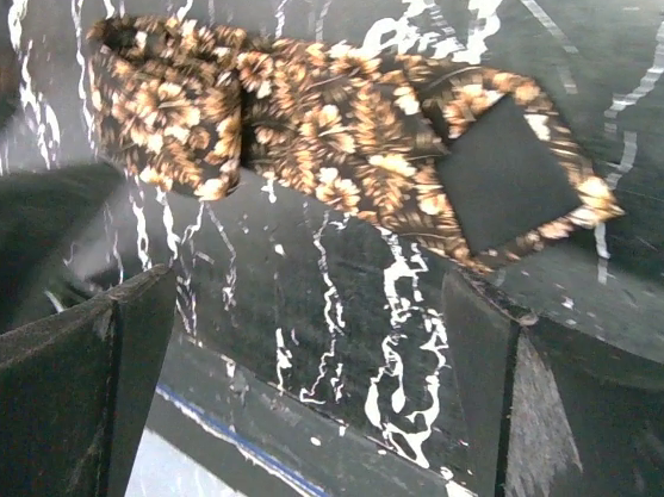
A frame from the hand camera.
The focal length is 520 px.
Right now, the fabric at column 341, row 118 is 89mm from the gripper tips.
